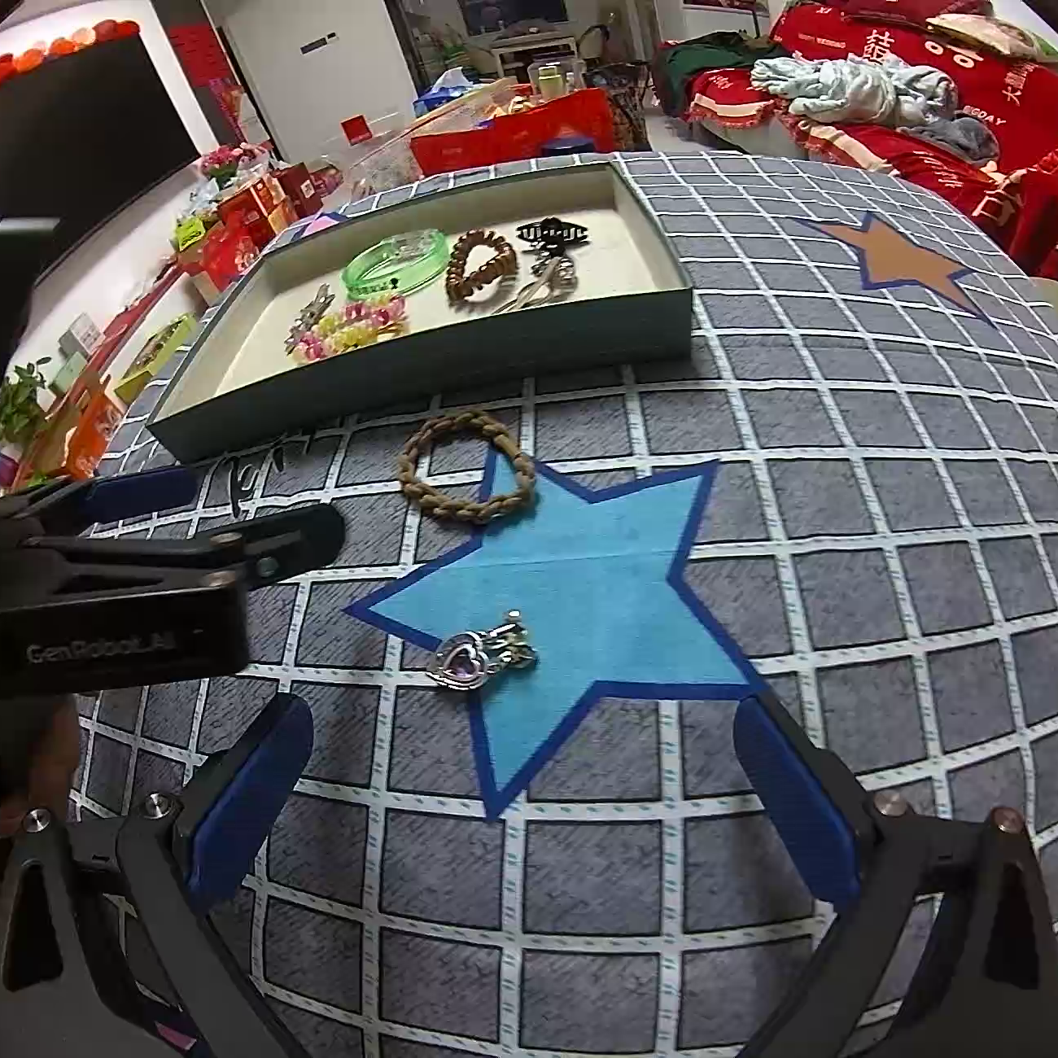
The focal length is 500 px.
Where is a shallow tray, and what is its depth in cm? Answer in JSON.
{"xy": [452, 349], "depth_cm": 19.6}
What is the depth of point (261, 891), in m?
0.122
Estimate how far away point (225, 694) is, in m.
0.163
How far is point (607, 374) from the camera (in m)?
0.203
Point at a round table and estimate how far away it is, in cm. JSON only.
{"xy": [942, 570], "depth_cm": 12.9}
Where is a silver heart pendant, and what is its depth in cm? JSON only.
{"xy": [482, 655], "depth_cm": 14.6}
